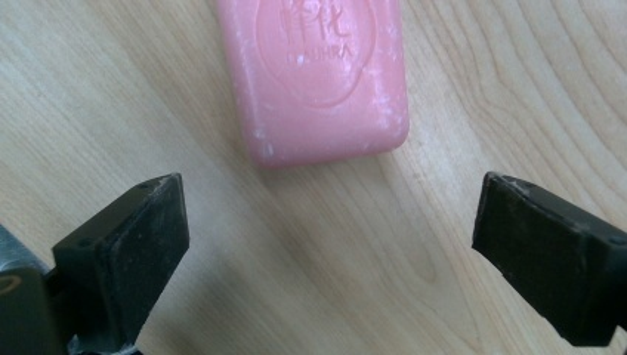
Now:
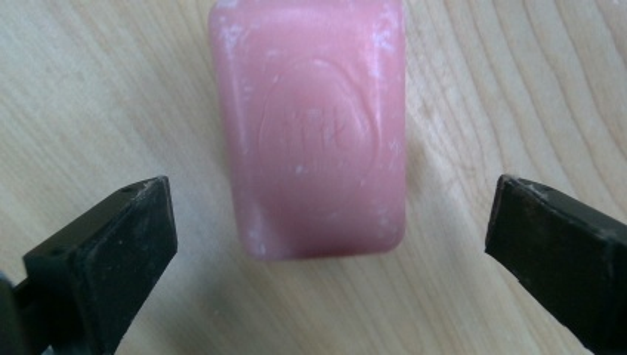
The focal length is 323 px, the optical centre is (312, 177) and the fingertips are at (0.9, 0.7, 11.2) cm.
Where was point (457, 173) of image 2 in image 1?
[453, 83]
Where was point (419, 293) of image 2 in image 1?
[427, 214]
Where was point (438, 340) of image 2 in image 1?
[450, 262]
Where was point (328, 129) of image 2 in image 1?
[326, 14]
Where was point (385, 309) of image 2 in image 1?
[394, 233]
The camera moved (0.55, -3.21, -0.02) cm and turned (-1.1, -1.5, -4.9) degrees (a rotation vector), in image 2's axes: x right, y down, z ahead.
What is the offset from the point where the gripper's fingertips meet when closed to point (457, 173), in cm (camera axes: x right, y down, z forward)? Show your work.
Match in image 1: (453, 83)
Lens distortion: small
With the camera's turn undone = (453, 83) rotated by (1.1, 1.5, 4.9) degrees = (472, 88)
Shift in y = 88 - 173 = -85 px
Pixels from centre = 88 - 177 = -89 px
Depth = (focal length × move down - pixels from centre × move ahead) / shift = (323 × (-3.21) - (-89) × (-0.02)) / (-85) = (-1036.83 - 1.78) / (-85) = -1038.61 / (-85) = 12.2 cm
Right of the camera = (x - centre x) × depth / focal length = (457 - 312) × 12.2 / 323 = 5.5 cm
Down from the camera = (y - centre y) × depth / focal length = (173 - 177) × 12.2 / 323 = -0.2 cm
Offset = (right, down, depth) - fingertips = (5.5, -0.2, 12.2) - (0.9, 0.7, 11.2) = (4.6, -0.9, 1.0) cm
Between the fingers? maybe
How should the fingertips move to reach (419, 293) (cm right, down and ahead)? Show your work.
Match in image 1: (427, 214)
Lens distortion: small
With the camera's turn undone = (427, 214) rotated by (1.1, 1.5, 4.9) degrees = (433, 218)
Shift in y = 218 - 293 = -75 px
Pixels from centre = 218 - 177 = 41 px
Depth = (focal length × move down - pixels from centre × move ahead) / shift = (323 × (-3.21) - 41 × (-0.02)) / (-75) = (-1036.83 - (-0.82)) / (-75) = -1036.01 / (-75) = 13.8 cm
Right of the camera = (x - centre x) × depth / focal length = (419 - 312) × 13.8 / 323 = 4.6 cm
Down from the camera = (y - centre y) × depth / focal length = (293 - 177) × 13.8 / 323 = 5.0 cm
Offset = (right, down, depth) - fingertips = (4.6, 5.0, 13.8) - (0.9, 0.7, 11.2) = (3.7, 4.3, 2.6) cm
Between the fingers? no
